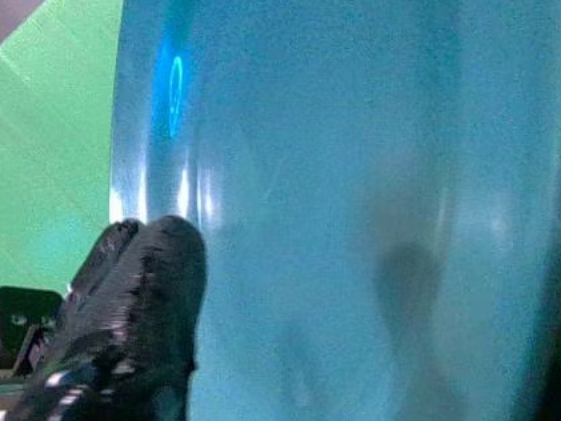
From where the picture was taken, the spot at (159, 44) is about 0.208 m away.
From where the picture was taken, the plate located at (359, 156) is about 0.125 m away.
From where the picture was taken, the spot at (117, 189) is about 0.242 m away.
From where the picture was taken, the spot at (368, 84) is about 0.120 m away.
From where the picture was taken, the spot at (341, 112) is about 0.130 m away.
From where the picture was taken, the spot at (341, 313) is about 0.128 m away.
